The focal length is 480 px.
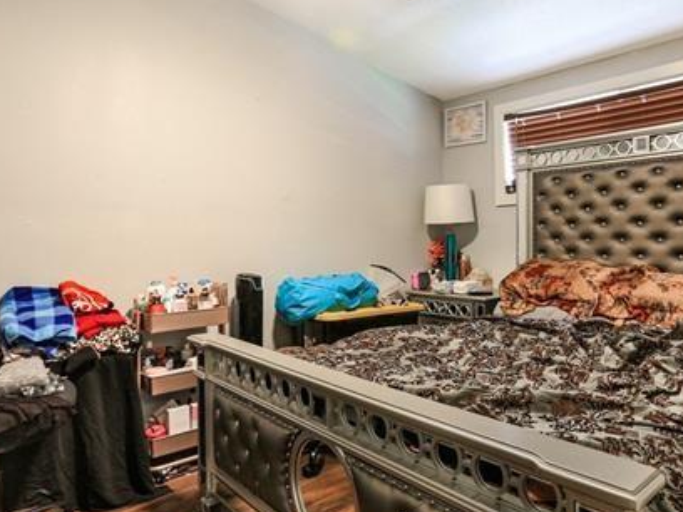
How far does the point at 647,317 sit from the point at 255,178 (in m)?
2.23

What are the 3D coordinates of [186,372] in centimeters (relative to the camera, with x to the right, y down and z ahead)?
(-74, 57, 248)

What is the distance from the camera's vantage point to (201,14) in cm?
272

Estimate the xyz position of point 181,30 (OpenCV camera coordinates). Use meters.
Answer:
(-0.83, -1.20, 2.66)

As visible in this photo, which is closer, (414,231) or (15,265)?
(15,265)

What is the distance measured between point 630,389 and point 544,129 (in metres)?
2.25

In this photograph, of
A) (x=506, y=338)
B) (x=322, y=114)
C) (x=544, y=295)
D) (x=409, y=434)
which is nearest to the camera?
(x=409, y=434)

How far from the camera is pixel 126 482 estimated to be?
220 centimetres

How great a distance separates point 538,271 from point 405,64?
5.56 ft

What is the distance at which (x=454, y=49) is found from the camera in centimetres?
292

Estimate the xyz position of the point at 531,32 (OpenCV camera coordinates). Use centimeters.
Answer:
(109, -128, 259)

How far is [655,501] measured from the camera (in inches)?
31.1

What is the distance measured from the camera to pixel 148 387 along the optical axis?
8.05 ft

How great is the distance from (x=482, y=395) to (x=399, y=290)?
2.26m

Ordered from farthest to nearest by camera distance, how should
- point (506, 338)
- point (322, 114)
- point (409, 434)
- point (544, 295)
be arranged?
point (322, 114)
point (544, 295)
point (506, 338)
point (409, 434)

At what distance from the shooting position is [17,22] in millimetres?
2272

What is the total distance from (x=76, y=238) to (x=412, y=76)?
7.72 ft

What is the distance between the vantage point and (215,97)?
2770mm

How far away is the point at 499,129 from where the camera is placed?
3.35m

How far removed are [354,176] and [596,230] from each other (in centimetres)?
162

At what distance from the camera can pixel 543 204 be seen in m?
2.95

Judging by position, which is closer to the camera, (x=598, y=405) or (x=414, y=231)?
(x=598, y=405)

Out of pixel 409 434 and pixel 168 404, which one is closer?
pixel 409 434
